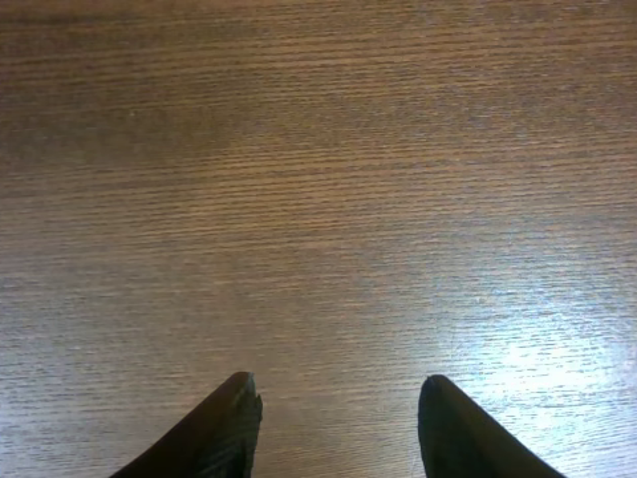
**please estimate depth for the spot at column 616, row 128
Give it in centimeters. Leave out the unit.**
18.5

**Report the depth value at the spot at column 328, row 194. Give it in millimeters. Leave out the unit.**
190

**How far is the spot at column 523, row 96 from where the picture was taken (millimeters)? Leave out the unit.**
183

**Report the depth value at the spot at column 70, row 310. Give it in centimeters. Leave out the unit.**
19.8

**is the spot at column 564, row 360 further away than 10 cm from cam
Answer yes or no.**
yes

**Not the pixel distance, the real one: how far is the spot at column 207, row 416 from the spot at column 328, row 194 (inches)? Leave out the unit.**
5.1

